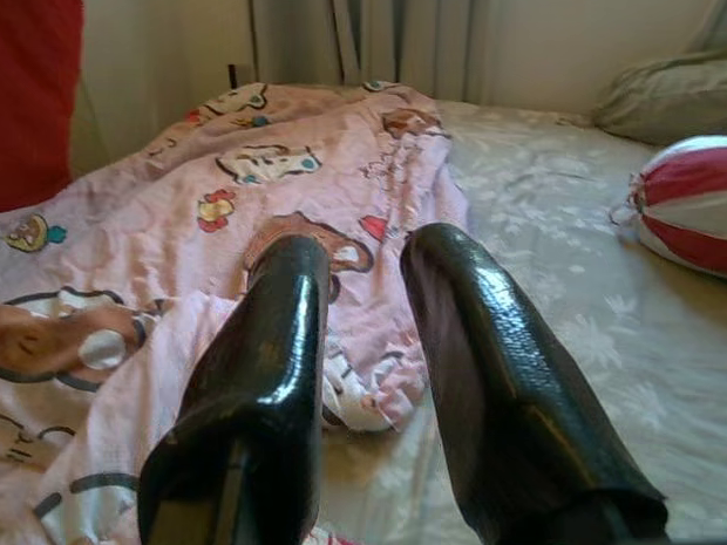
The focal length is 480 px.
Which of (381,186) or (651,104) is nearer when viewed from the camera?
(381,186)

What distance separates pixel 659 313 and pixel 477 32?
0.941 meters

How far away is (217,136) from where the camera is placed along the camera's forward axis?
3.299ft

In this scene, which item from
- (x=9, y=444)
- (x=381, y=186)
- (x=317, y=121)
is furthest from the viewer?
(x=317, y=121)

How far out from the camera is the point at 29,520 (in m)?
0.338

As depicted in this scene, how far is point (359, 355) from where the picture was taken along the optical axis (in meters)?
0.518

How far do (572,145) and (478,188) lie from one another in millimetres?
363

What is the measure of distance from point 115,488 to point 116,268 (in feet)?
1.220

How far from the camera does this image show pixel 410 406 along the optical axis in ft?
1.603

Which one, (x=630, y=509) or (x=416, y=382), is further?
(x=416, y=382)

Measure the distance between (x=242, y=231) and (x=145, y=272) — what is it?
0.156 metres

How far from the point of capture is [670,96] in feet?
3.538

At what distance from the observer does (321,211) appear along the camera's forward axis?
2.612 feet

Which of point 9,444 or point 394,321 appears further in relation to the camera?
point 394,321

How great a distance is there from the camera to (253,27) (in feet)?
4.413

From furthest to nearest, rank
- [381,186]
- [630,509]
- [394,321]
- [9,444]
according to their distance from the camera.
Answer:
[381,186] > [394,321] > [9,444] > [630,509]

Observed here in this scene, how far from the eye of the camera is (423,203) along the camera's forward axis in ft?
2.633

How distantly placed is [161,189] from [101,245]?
0.171 metres

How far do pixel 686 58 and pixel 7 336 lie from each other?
1418mm

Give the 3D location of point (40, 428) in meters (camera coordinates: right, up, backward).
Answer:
(-0.287, -0.139, -0.418)

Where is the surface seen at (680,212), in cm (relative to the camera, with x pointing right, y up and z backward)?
(46.1, 8.7, -67.7)

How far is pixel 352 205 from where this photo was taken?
816mm

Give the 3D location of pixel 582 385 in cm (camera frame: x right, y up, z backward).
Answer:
(3.6, -1.9, -7.8)
